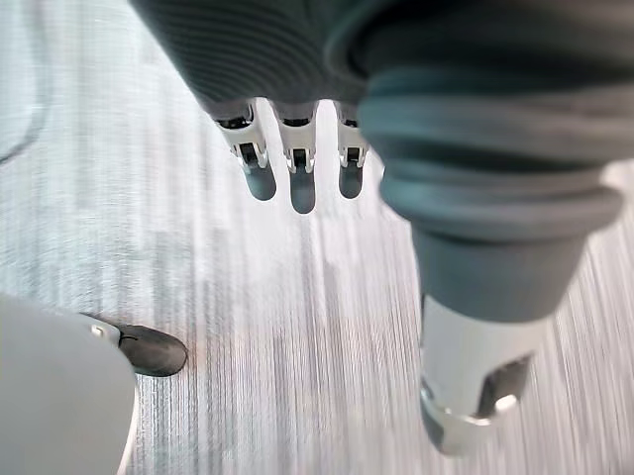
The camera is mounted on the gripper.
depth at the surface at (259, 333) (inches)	22.7
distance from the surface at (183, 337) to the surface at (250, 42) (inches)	21.8
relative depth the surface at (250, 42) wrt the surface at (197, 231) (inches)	-19.5
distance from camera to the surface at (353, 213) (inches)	28.0
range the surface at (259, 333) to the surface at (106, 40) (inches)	24.0
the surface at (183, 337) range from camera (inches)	20.6
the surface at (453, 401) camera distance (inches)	4.6
